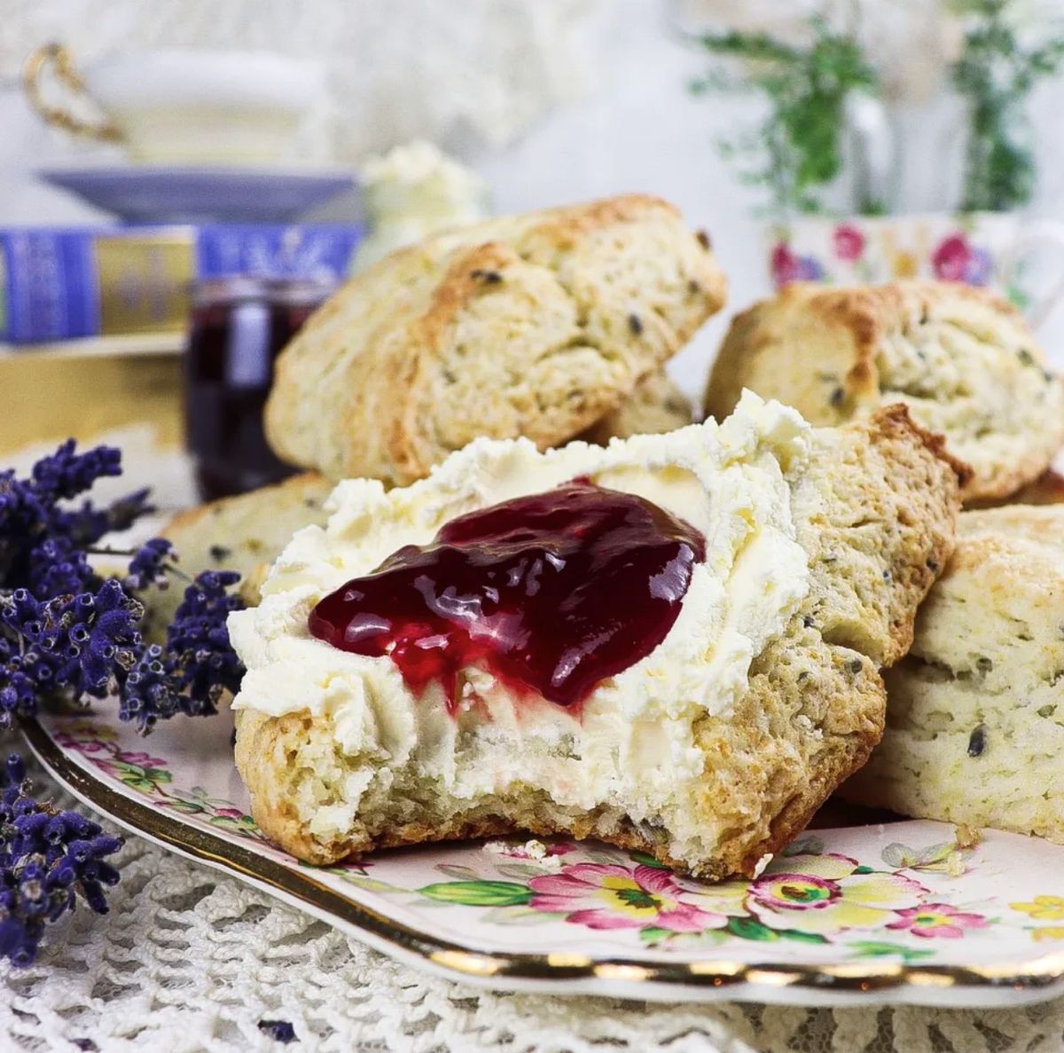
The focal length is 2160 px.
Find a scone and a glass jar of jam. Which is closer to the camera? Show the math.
Scone: at (596, 639), depth ≈ 22.4 cm
Glass jar of jam: at (239, 375), depth ≈ 38.6 cm
Compare the depths: 22.4 < 38.6
Closer to the camera: scone
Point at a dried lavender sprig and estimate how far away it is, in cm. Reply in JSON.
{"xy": [186, 658], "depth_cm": 25.6}
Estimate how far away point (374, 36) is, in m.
0.538
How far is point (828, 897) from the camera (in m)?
0.216
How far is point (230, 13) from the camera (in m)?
0.529
